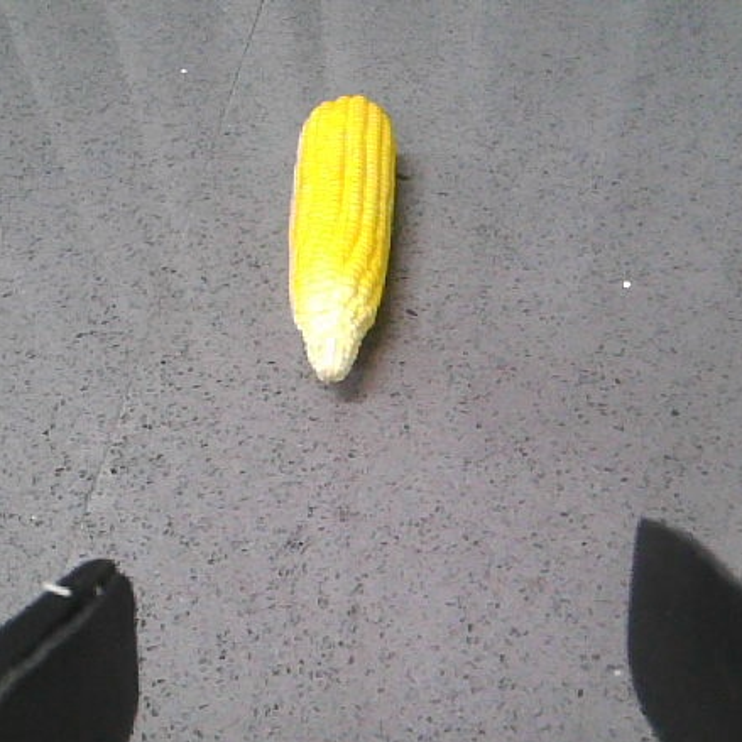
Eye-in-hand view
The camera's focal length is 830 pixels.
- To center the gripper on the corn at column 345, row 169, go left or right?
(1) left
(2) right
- 1
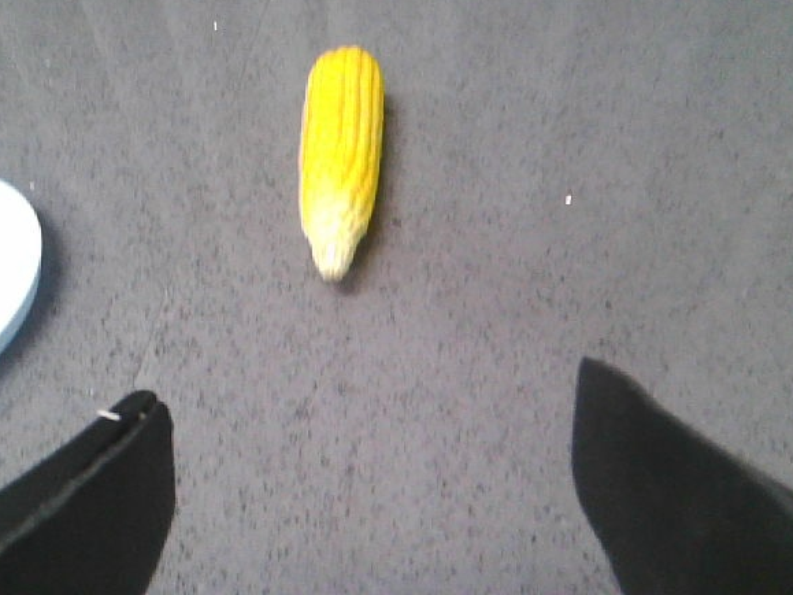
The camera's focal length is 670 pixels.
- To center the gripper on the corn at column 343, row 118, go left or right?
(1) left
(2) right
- 1
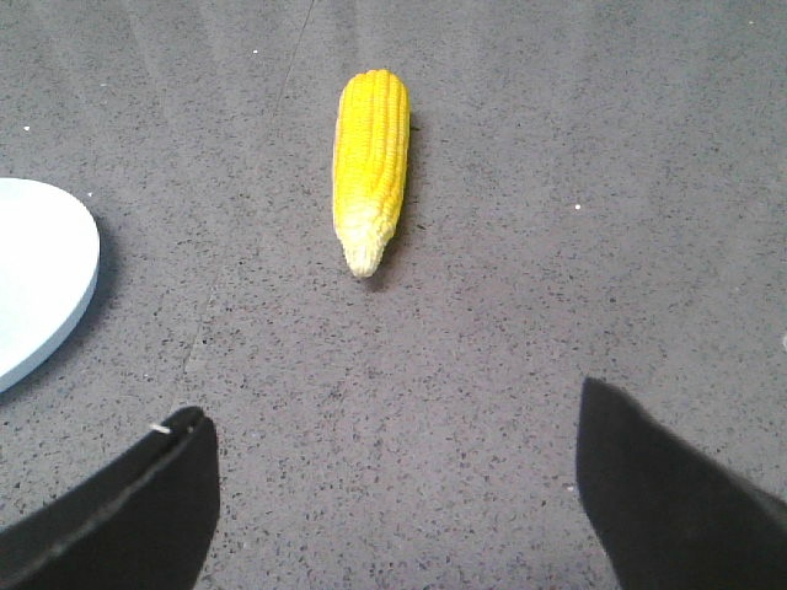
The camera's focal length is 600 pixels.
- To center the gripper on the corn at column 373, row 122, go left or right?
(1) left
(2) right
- 1
